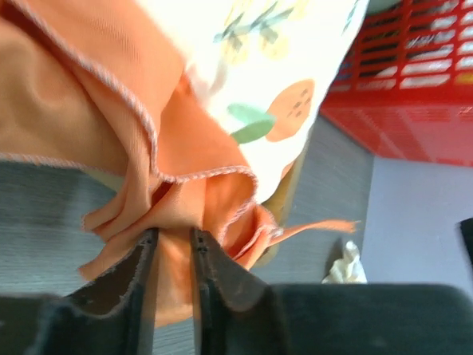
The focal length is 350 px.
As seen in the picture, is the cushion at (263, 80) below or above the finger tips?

above

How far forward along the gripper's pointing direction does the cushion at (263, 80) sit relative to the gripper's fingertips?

approx. 2.0 inches

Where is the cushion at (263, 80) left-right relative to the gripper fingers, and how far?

right 1.5 inches

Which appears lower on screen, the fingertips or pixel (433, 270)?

pixel (433, 270)

